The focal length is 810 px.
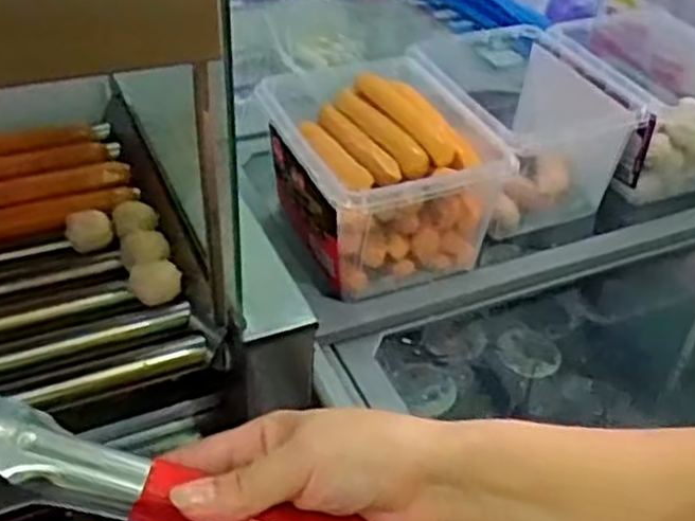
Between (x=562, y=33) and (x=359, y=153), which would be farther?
(x=562, y=33)

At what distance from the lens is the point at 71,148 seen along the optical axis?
2.269 feet

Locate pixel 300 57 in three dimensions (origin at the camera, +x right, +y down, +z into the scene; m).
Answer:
(-0.086, -0.373, 1.497)

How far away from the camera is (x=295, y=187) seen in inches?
26.95

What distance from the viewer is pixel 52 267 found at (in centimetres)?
60.9

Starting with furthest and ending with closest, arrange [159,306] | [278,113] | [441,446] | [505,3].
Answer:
[505,3], [278,113], [159,306], [441,446]

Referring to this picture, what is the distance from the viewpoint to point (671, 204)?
0.839 metres

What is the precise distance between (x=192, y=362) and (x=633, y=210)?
481 mm

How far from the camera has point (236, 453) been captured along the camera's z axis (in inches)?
14.43

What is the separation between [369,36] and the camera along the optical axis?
169.7 centimetres

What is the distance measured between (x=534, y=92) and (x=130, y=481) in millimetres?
599

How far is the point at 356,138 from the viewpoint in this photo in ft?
2.256

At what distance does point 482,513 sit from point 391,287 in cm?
33.9

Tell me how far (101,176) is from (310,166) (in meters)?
0.186

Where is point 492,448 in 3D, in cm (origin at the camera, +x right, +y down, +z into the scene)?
(6.4, 8.3, 35.3)

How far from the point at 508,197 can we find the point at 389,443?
447mm

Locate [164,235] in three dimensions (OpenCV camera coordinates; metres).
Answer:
(-0.139, -0.019, 0.622)

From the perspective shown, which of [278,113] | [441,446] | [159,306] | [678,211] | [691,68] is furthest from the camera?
[691,68]

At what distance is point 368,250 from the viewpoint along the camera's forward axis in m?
0.659

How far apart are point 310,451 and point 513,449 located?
3.58 inches

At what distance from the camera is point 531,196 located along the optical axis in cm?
75.5

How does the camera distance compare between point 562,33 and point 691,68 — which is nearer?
point 562,33

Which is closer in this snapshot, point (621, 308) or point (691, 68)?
point (621, 308)
